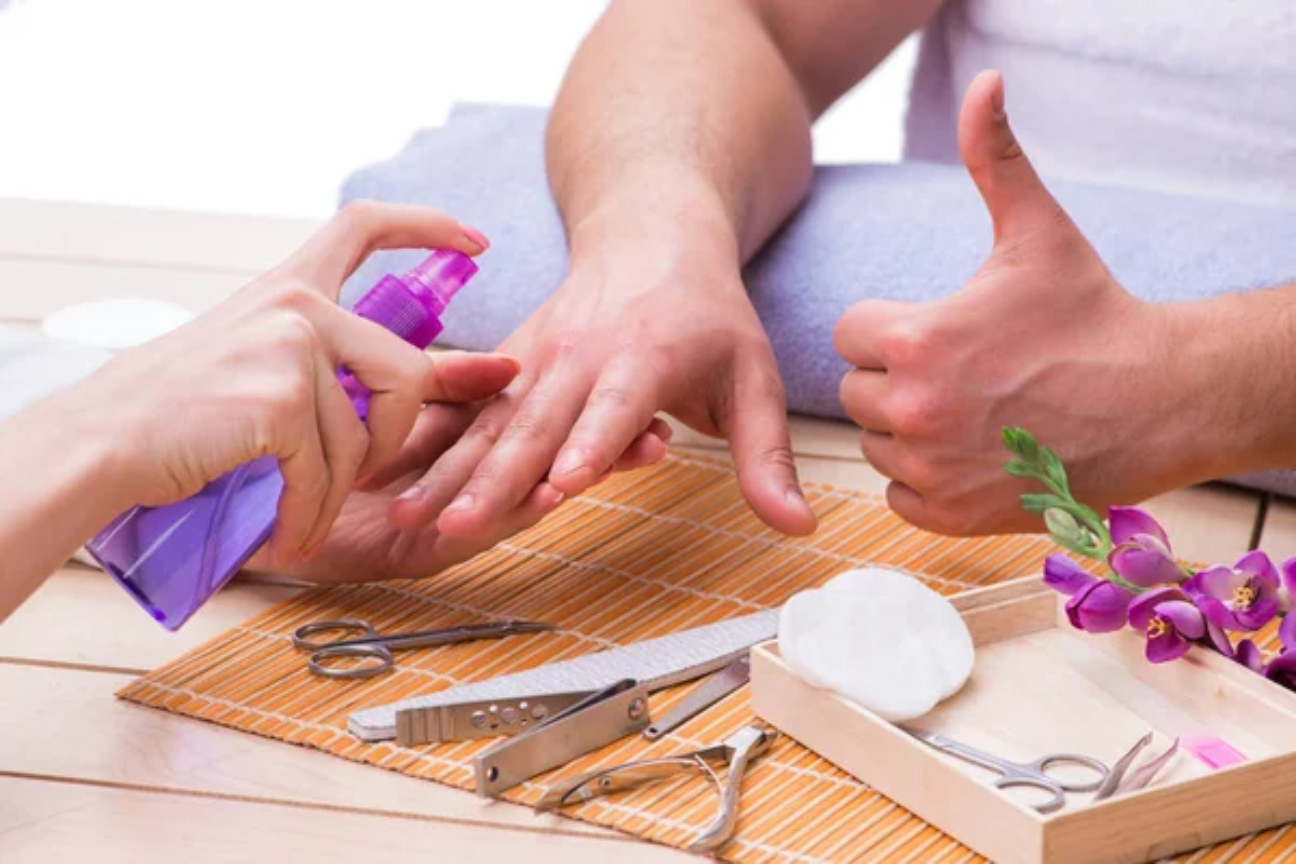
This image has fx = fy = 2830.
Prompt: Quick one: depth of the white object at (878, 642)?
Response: 87 centimetres

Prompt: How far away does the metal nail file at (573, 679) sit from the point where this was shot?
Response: 90 centimetres

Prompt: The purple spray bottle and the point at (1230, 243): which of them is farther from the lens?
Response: The point at (1230, 243)

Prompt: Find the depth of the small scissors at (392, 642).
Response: 94 centimetres

